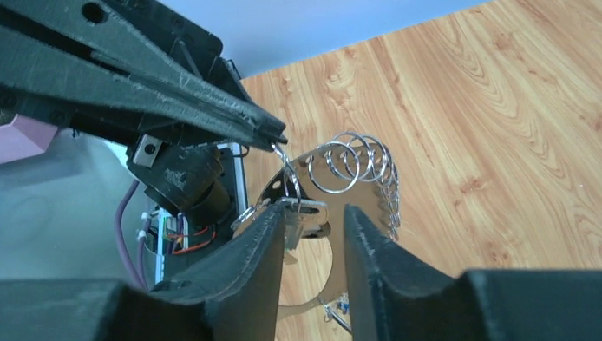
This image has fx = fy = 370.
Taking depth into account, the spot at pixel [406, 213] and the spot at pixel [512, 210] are 11.9 cm apart.
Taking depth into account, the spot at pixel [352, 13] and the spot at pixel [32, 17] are 58.7 cm apart.
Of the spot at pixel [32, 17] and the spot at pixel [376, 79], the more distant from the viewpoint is the spot at pixel [376, 79].
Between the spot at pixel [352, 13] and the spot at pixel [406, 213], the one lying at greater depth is the spot at pixel [352, 13].
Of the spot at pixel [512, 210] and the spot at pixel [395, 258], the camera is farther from the spot at pixel [512, 210].
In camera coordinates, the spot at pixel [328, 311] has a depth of 39.4 cm.
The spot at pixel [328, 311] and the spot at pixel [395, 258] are 33.0 cm apart.
